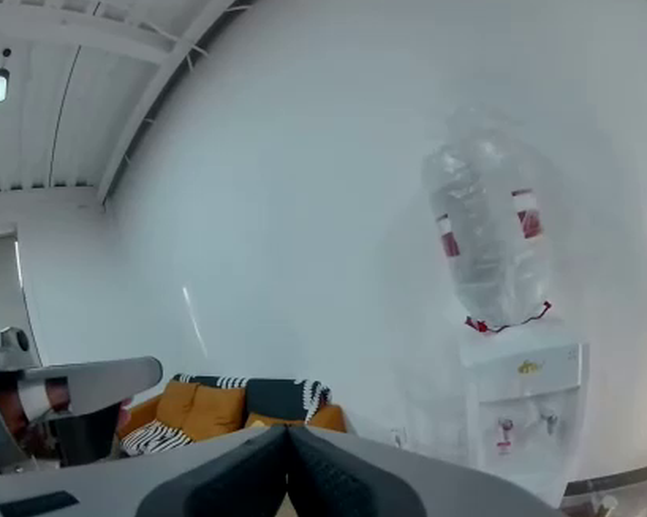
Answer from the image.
Query: How much farther away does pixel 405,369 sit than pixel 480,415? A rough figure will do. Reply in plain English.
Result: The camera's distance to pixel 405,369 is greater than its distance to pixel 480,415 by 38 cm.
Query: How much farther away does pixel 247,307 sit than pixel 309,291? A rough figure will do. Reply in plain English.
Result: The camera's distance to pixel 247,307 is greater than its distance to pixel 309,291 by 18 cm.
Query: camera to pixel 127,441 distance pls
A rough figure will do. Reply in plain English.
Result: The estimated depth of pixel 127,441 from the camera is 100 cm.
Query: In three-dimensional space, how far apart are pixel 247,307 and pixel 296,155? A rough figure will do. Reply in plain English.
Result: The estimated distance from pixel 296,155 to pixel 247,307 is 78 cm.
Query: what depth is pixel 312,377 at
A rough figure will do. Reply in plain English.
Result: The image puts pixel 312,377 at a depth of 102 cm.
Query: depth of pixel 296,155
A rough figure will do. Reply in plain English.
Result: Along the camera's viewing axis, pixel 296,155 is 101 cm out.
Query: How far is pixel 127,441 away from pixel 480,415? A rough figure will do. Reply in plain English.
Result: The distance from pixel 127,441 to pixel 480,415 is 204 cm.
Query: Let me check the distance from pixel 309,291 to pixel 312,377. A rough figure will do. Reply in plain English.
Result: Pixel 309,291 and pixel 312,377 are 41 cm apart.
